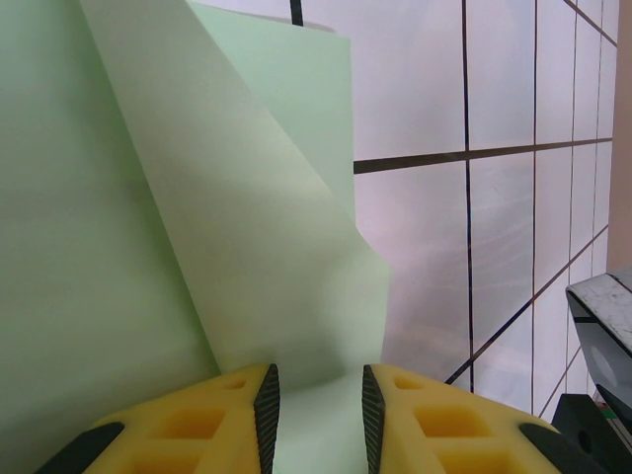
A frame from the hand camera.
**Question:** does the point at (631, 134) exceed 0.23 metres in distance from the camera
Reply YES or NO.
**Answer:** YES

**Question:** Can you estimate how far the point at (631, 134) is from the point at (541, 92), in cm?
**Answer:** 35.2 centimetres

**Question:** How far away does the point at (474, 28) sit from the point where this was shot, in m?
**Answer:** 0.172 metres

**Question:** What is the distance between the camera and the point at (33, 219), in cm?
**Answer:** 6.3 centimetres

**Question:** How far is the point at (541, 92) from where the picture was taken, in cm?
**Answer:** 24.7 centimetres

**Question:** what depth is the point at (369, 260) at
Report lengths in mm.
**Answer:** 124 millimetres

